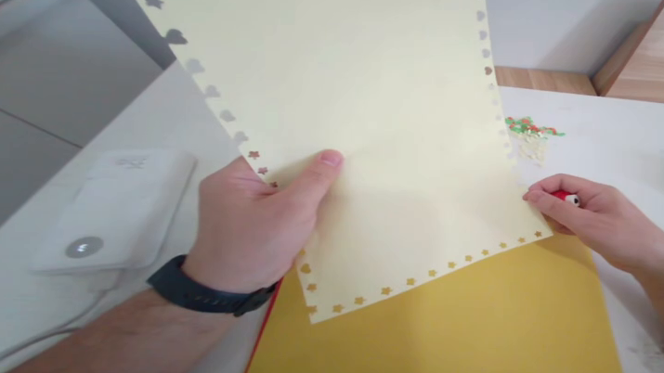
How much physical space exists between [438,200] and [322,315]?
0.437ft

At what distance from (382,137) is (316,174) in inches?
2.49

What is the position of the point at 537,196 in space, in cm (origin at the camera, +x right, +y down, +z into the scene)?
(17.3, 1.4, 21.4)

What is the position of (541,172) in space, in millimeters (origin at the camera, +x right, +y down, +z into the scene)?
(248, -21, 300)

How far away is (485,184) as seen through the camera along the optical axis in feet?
0.767

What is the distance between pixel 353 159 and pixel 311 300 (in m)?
0.136

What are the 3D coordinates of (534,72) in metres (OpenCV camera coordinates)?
(0.626, -0.506, 0.773)

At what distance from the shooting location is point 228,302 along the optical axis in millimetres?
219

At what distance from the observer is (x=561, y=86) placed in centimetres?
72.5

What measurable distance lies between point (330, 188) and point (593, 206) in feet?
0.724

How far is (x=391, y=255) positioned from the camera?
23.2 centimetres

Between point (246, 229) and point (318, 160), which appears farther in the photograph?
point (318, 160)

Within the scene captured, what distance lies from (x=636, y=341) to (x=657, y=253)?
5.27 inches

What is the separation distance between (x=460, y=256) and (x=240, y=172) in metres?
0.181

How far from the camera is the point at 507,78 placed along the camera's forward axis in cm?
78.5

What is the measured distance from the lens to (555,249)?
0.801 ft

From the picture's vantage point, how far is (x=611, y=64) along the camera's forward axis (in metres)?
0.624

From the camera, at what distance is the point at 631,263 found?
0.534 ft

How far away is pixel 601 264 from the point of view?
22.3 cm
